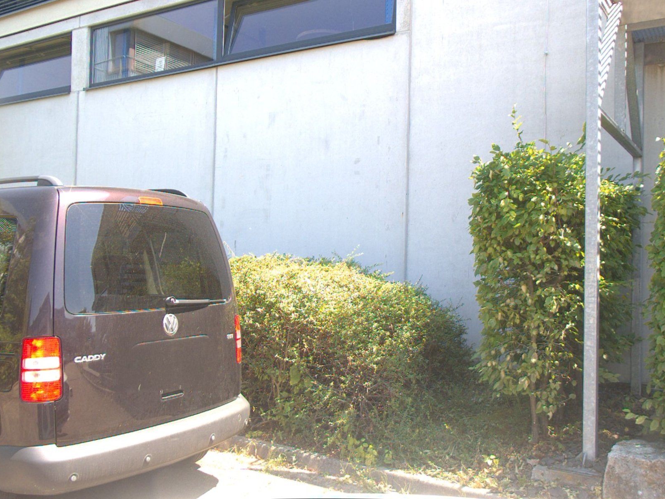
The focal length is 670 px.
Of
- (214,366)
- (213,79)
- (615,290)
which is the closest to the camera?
(214,366)

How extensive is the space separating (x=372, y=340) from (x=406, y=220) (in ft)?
8.40

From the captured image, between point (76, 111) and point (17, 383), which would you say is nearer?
point (17, 383)

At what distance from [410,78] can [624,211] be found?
318 centimetres

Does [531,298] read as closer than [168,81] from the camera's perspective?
Yes

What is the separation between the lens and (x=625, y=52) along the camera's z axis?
5219 millimetres

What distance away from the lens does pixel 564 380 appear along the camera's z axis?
16.7 feet

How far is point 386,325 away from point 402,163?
2753 millimetres

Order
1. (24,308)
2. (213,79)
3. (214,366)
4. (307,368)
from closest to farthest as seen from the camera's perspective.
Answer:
(24,308) → (214,366) → (307,368) → (213,79)

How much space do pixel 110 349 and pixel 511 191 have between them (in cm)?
270

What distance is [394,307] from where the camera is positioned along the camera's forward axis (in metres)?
5.25

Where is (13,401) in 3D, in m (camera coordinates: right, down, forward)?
(-1.50, 0.68, 3.14)

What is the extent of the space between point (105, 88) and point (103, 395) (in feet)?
24.5

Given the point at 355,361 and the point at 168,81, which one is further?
the point at 168,81

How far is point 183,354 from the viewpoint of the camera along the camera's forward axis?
3812 mm

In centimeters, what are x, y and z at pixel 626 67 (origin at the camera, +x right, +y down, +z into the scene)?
(227, -133, 519)

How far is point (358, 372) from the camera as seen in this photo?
16.7ft

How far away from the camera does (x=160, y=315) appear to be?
3736 millimetres

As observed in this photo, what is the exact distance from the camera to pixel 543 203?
4403mm

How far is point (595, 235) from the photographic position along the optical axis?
4315 mm

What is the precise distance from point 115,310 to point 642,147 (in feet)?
15.5

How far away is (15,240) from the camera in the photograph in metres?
3.34

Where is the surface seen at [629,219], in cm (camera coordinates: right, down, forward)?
(223, -21, 507)
